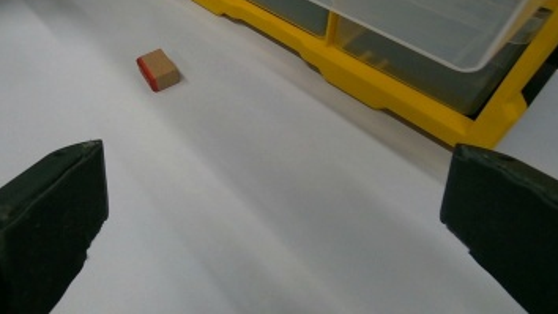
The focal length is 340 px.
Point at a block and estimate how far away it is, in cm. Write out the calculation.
Pixel: (158, 70)
Endpoints: (143, 77), (172, 63)
Span in pixels = sqrt((172 - 143)**2 + (77 - 63)**2) = 32 px
Real span ~ 2.7 cm
Depth = focal length * real span / span in pixels = 340 * 2.7 / 32 = 28.7 cm
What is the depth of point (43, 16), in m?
0.381
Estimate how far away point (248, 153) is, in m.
0.250
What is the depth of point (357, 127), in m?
0.260
